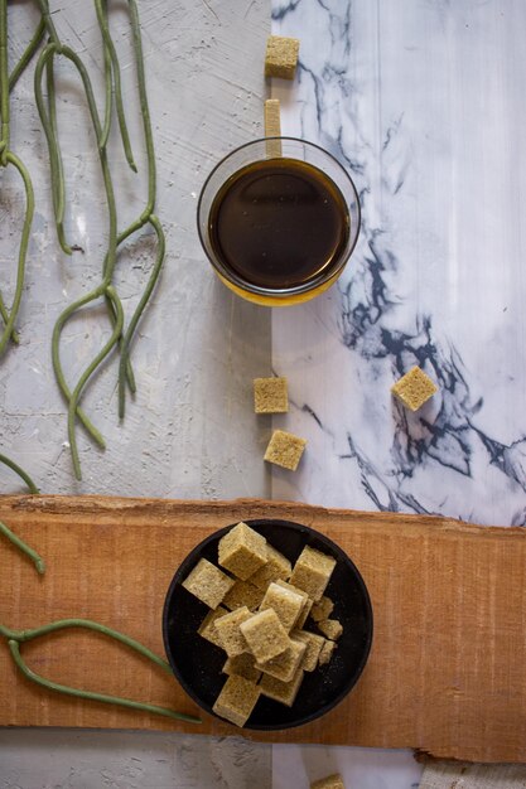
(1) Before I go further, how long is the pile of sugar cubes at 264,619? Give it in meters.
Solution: 0.087 m.
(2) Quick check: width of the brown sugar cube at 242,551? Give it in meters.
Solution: 0.020 m.
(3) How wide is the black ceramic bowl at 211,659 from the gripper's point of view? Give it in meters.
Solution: 0.096 m.
